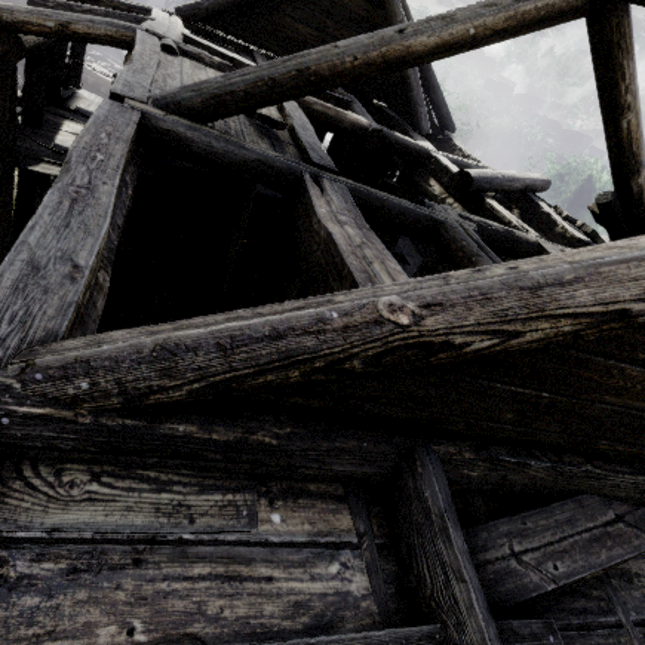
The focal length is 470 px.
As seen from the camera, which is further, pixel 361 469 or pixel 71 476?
pixel 361 469

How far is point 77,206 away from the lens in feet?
10.2

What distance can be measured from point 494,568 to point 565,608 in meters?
0.52

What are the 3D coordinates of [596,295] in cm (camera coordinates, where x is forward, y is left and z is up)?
(198, -111, 10)

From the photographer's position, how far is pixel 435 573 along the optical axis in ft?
6.91

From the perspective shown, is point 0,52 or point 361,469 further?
point 0,52

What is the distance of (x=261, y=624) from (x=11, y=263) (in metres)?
2.15

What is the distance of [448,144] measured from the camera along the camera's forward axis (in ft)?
51.1

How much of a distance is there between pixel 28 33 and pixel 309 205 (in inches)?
279

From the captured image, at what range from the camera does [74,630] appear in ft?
5.04

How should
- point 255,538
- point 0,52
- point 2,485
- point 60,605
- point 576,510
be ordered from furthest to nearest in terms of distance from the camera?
point 0,52 → point 576,510 → point 255,538 → point 2,485 → point 60,605

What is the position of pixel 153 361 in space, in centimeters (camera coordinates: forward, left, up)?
(194, 70, -17)

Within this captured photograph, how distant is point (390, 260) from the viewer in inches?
179

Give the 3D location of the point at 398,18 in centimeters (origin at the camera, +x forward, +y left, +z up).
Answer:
(1274, -185, 744)

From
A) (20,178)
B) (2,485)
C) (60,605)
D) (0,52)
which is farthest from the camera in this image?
(20,178)

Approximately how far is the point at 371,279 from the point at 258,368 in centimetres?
223

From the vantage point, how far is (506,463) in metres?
2.82

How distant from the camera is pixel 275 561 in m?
2.00

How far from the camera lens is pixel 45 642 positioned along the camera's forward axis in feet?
4.85

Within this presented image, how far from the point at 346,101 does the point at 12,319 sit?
38.6 feet

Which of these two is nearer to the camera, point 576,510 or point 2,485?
point 2,485

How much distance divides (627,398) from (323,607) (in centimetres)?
206

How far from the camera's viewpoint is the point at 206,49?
1119 cm
